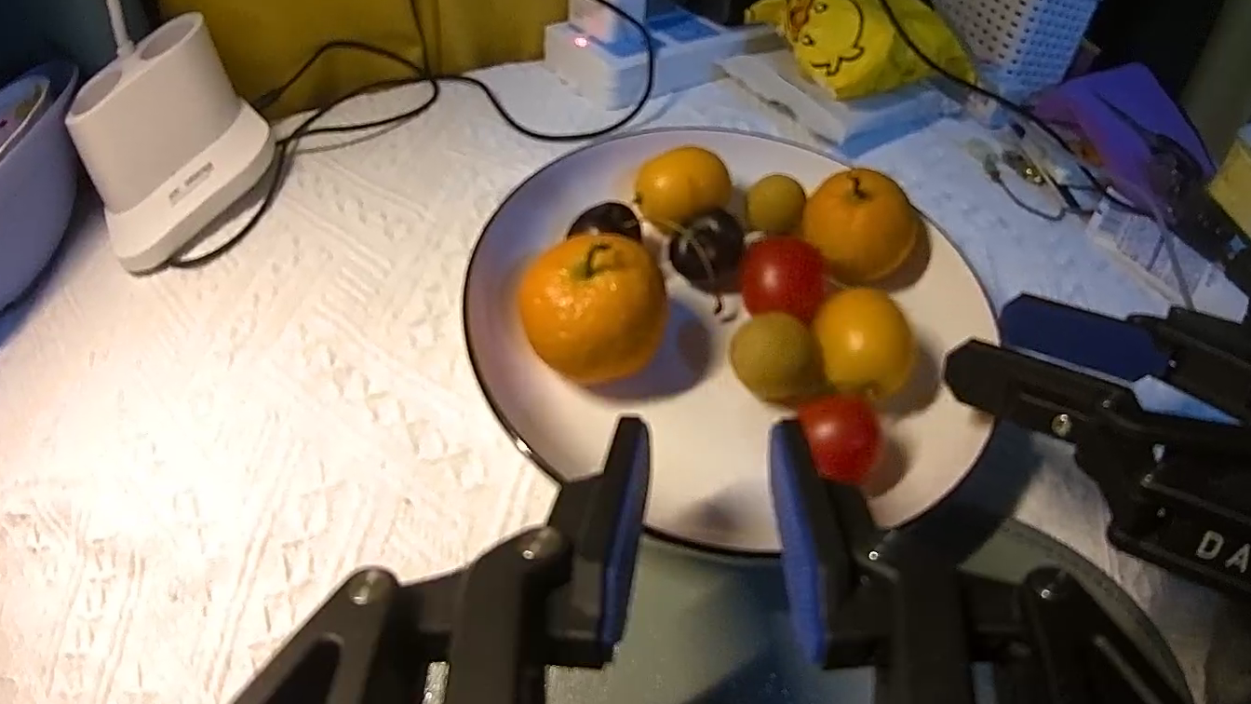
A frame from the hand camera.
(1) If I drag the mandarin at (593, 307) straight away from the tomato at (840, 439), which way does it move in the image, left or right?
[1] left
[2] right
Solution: [1] left
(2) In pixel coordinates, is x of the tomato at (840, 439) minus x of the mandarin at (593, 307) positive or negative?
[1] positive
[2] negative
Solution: [1] positive
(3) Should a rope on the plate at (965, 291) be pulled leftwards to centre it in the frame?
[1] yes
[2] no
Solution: [1] yes
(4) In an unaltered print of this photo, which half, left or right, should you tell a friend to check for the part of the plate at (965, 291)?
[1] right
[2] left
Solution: [1] right
